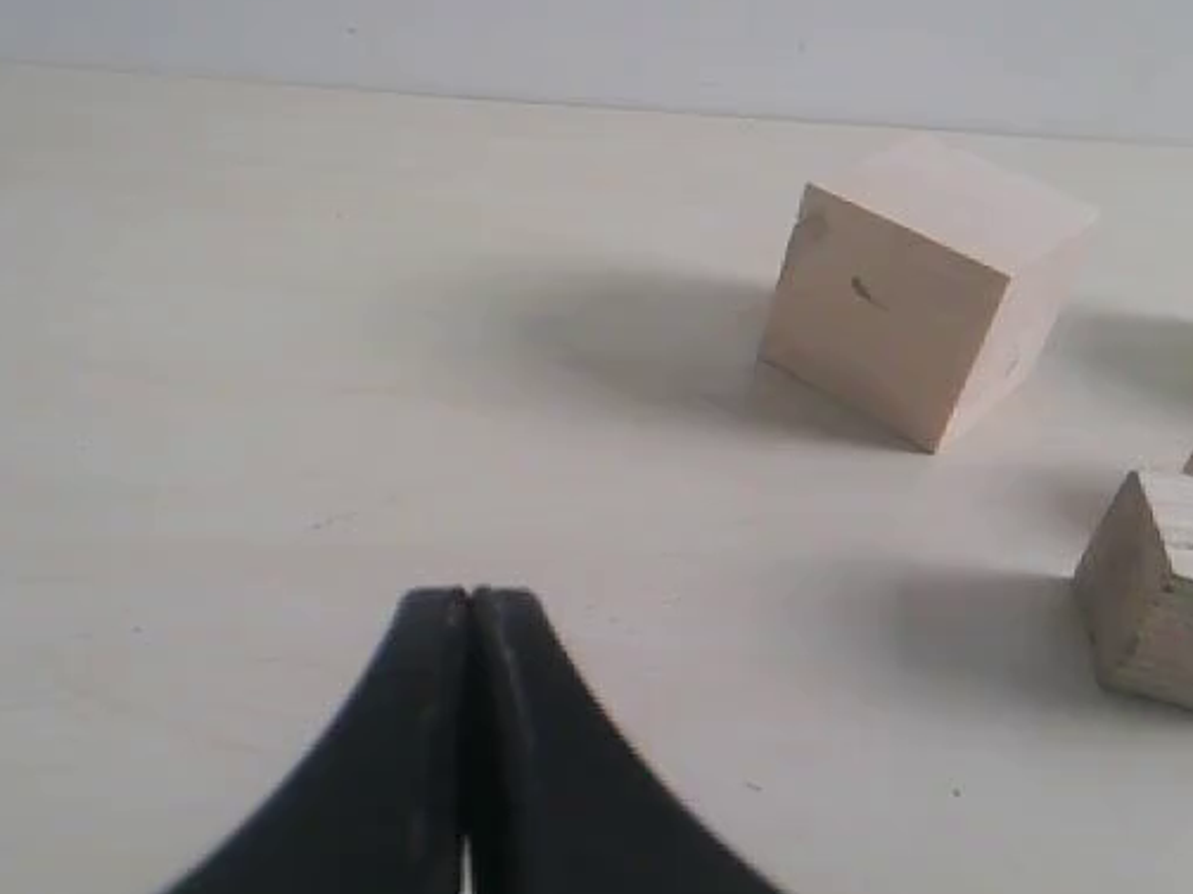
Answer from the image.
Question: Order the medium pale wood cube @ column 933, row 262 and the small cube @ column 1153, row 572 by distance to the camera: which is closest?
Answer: the small cube

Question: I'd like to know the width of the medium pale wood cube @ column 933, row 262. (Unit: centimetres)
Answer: around 11 cm

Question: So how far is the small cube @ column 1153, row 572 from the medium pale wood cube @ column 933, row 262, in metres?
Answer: around 0.12 m

